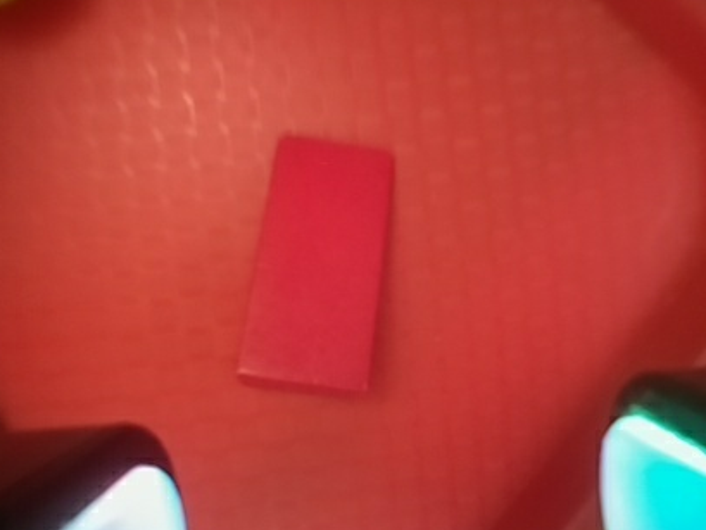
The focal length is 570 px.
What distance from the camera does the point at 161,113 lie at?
0.148 m

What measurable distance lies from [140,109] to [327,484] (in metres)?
0.110

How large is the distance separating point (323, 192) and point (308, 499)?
0.083m

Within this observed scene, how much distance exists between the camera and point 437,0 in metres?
0.148

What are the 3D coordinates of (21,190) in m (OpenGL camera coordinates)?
(-0.085, 0.019, -0.148)

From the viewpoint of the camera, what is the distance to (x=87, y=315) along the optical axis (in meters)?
0.150

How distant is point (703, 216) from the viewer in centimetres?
15.4

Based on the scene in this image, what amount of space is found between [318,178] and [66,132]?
66mm

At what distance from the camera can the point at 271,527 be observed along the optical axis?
6.10 inches

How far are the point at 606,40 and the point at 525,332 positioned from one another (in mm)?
85

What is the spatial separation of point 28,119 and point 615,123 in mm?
156

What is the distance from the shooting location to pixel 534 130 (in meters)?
0.151

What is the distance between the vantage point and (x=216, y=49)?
14.7 centimetres

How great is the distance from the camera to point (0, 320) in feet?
0.490

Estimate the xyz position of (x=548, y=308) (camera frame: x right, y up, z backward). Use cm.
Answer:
(5.4, -1.2, -15.4)

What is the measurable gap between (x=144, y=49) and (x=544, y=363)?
0.135m

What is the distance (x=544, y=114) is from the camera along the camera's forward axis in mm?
151

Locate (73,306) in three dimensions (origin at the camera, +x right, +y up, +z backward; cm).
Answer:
(-7.2, -1.1, -15.0)
